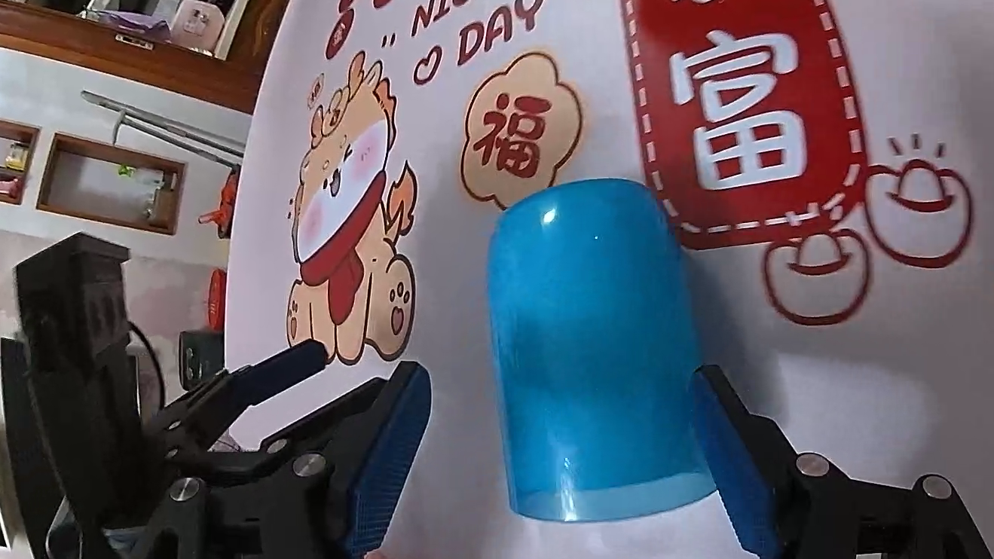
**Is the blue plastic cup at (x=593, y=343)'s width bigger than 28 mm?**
yep

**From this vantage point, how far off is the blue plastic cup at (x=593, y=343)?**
12.3 cm

